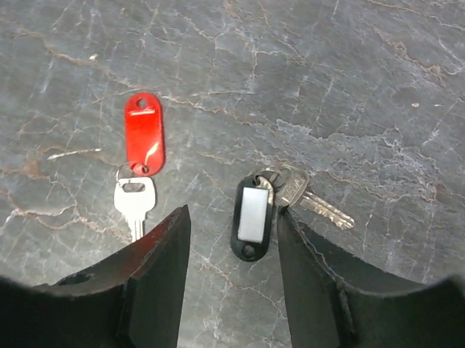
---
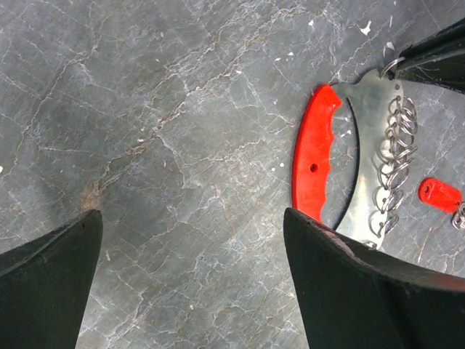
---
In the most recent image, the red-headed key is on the right.
